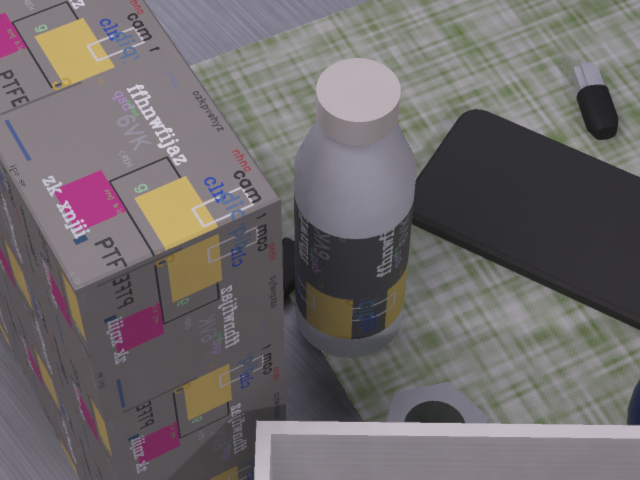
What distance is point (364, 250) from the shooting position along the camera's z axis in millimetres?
579

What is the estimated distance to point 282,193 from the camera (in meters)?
0.693

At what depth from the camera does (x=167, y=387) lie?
1.522 ft

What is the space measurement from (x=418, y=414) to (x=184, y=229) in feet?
0.749

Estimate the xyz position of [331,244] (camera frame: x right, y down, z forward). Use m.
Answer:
(0.004, 0.002, 0.578)

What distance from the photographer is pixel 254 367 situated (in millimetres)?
483

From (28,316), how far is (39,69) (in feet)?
0.381

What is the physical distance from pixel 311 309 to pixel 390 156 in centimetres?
9.8

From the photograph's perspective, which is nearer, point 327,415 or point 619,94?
point 327,415

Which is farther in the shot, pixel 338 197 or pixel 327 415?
pixel 327 415

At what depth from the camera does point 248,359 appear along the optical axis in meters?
0.477

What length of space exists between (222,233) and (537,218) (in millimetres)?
287

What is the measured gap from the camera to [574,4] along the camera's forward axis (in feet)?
2.507

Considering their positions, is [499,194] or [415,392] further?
[499,194]

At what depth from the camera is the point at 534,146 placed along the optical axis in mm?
700

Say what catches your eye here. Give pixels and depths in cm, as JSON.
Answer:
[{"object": "plug", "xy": [595, 102], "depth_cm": 70.9}]

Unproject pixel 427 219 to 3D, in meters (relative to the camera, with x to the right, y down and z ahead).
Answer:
(0.048, -0.009, 0.675)

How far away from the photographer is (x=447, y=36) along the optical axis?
75.1 centimetres
